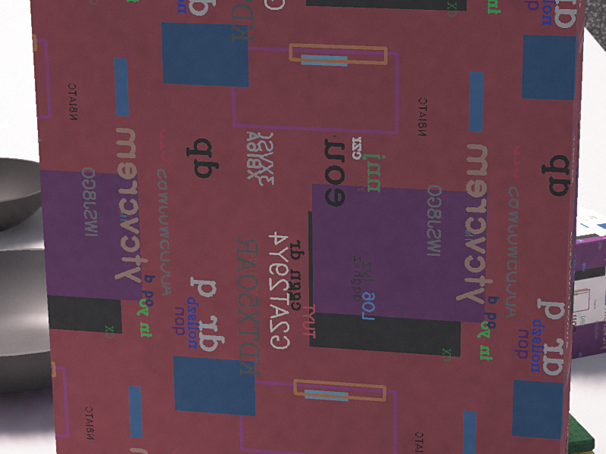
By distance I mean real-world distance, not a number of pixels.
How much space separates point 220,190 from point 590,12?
173.90 inches

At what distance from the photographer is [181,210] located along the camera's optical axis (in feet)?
2.51

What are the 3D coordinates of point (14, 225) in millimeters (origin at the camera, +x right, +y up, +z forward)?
(-200, 1, 1286)

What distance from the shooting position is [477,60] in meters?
0.72

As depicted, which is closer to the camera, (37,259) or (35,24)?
(35,24)

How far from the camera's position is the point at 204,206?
76.4 centimetres

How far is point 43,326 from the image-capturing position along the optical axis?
1.10m

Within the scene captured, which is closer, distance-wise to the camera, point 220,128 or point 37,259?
point 220,128

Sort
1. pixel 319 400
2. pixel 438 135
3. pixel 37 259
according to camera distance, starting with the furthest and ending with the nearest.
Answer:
pixel 37 259 → pixel 319 400 → pixel 438 135

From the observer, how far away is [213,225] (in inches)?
30.14

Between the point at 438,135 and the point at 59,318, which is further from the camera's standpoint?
the point at 59,318

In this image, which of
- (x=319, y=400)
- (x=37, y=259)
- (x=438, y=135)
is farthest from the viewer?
(x=37, y=259)

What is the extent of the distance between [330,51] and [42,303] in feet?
1.43

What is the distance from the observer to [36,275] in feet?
3.69

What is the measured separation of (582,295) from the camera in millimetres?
1051

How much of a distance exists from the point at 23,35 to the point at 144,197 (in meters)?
1.13

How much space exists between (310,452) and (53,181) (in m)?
0.16

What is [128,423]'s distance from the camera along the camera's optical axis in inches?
31.62

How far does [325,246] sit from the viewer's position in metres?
0.76

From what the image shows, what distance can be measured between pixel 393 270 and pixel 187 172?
93 millimetres

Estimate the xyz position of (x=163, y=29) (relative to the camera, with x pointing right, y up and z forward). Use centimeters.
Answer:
(-5.6, 7.9, 74.3)

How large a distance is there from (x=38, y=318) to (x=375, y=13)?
45.1 centimetres

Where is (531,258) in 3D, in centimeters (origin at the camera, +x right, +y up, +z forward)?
(9.1, -1.3, 74.2)
